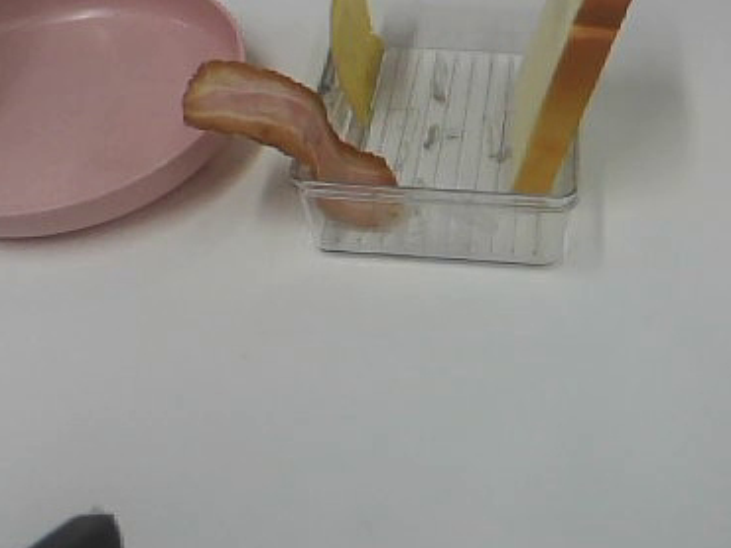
Prompt: what depth is the spot at (x=536, y=58) at
Response: about 0.482 metres

Prompt: Is the distance from the camera to the spot at (x=379, y=200) greater than the distance to the spot at (x=430, y=54)?
Response: no

Prompt: i need the depth for the spot at (x=450, y=347)
Response: about 0.432 metres

